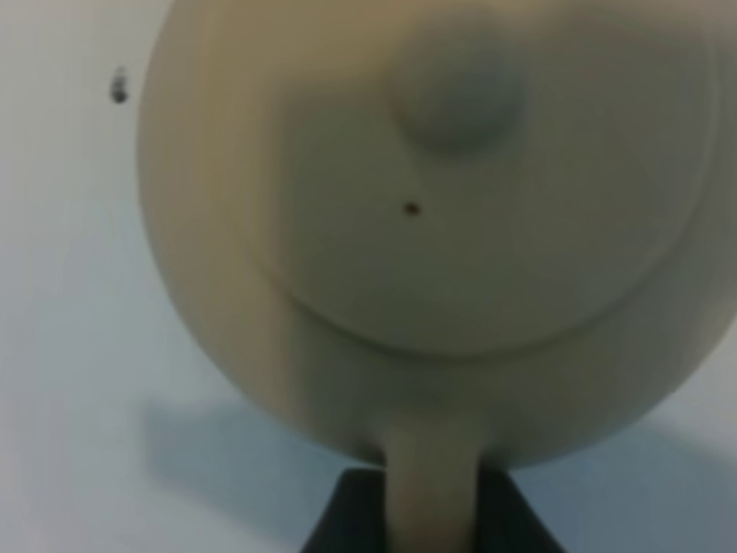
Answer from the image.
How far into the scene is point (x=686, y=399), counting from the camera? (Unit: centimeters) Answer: 19.0 cm
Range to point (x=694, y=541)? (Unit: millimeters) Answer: 196 mm
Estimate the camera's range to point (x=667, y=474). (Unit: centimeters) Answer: 19.5 cm
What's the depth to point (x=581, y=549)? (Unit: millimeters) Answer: 206 mm
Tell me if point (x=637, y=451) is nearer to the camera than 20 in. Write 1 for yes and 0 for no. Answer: 1
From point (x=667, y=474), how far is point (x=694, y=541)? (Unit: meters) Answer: 0.016 m
